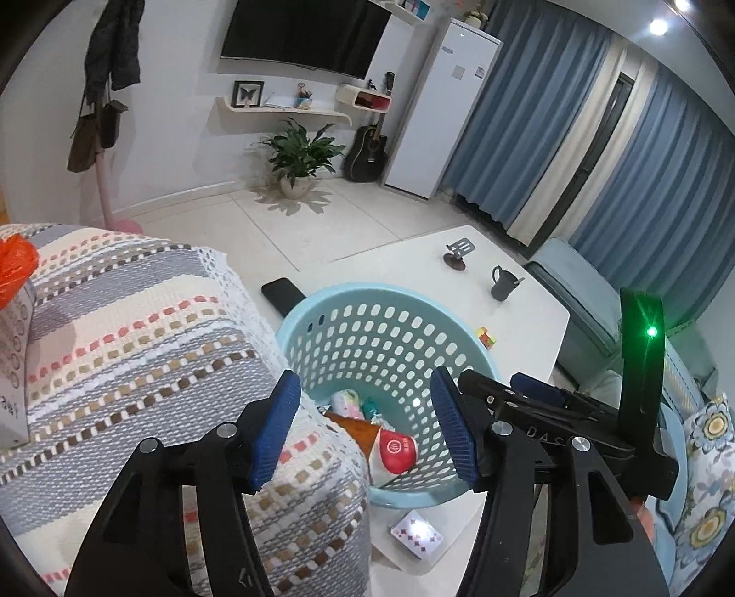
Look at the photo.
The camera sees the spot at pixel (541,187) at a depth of 189.8 centimetres.
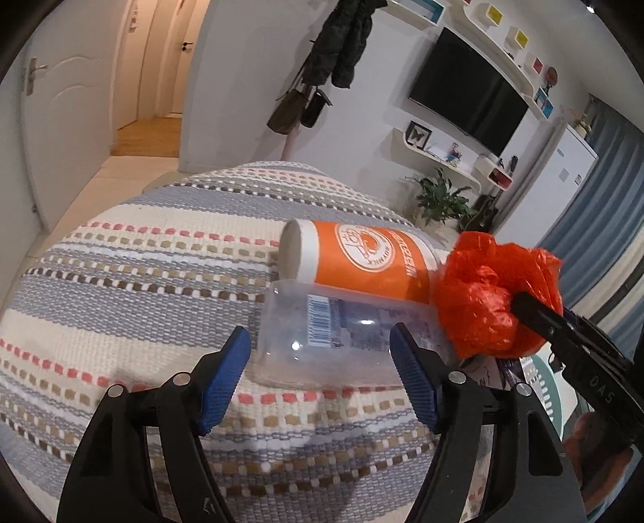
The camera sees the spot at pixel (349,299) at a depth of 13.8 centimetres.
